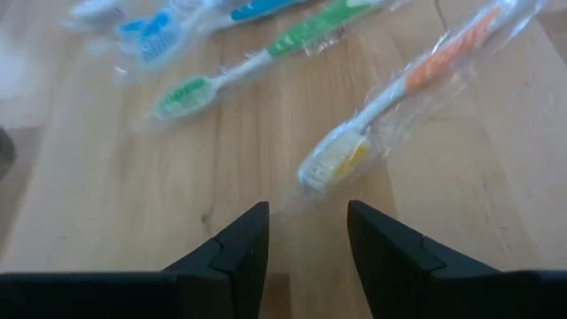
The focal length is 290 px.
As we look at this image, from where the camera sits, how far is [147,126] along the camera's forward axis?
14.9 centimetres

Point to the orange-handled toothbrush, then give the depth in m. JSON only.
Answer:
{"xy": [400, 87], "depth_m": 0.136}

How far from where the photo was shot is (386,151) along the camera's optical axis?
12.3cm

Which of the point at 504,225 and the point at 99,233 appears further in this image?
the point at 99,233

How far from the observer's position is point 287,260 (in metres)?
0.110

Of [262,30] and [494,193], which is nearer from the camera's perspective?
[494,193]

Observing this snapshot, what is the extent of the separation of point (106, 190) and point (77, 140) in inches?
1.54

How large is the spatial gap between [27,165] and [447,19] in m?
0.235

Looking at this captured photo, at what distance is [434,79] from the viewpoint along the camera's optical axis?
135mm

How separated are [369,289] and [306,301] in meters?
0.028

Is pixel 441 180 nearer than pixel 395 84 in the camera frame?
Yes

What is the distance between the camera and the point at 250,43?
16.3 centimetres

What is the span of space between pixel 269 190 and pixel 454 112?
0.292 ft

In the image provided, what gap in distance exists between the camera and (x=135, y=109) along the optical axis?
155 millimetres

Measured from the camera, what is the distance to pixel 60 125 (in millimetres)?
158

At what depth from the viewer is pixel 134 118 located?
0.499 ft

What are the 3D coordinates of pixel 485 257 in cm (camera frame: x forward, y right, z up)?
(10.1, 7.1, -3.4)

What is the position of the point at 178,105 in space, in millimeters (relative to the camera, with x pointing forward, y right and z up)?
(132, -49, 26)
